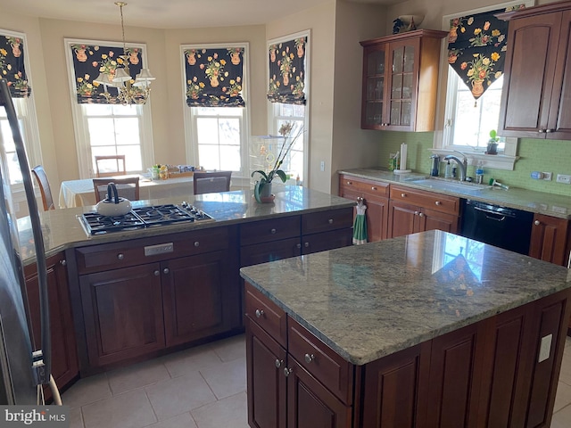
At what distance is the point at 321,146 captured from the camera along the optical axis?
5.10 m

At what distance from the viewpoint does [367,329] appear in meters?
1.38

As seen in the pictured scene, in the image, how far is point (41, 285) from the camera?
1161mm

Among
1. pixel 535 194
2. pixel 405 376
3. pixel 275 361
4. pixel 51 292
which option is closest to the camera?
pixel 405 376

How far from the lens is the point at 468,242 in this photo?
7.36 feet

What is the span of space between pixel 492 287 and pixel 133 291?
6.30ft

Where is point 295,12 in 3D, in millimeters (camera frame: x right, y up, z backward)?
(123, 2425, -5102)

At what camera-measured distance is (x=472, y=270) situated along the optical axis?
1856 mm

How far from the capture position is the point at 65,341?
235cm

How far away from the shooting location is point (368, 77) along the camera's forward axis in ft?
16.1

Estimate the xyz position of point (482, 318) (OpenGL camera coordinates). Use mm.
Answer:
(687, -366, -1485)

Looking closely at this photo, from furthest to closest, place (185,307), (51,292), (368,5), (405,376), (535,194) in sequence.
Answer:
(368,5)
(535,194)
(185,307)
(51,292)
(405,376)

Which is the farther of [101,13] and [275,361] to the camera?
[101,13]

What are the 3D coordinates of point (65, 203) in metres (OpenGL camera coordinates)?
(-2.42, 0.11, -4.67)

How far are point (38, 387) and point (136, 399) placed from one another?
1.40 meters

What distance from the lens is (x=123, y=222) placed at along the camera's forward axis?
2576mm

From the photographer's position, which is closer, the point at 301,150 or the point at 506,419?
the point at 506,419

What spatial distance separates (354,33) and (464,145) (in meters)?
1.75

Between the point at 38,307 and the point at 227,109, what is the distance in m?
4.55

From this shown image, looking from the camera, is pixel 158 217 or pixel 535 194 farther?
pixel 535 194

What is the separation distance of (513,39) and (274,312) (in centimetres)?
303

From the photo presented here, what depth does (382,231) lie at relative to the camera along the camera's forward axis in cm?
460

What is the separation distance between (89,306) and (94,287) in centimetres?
11
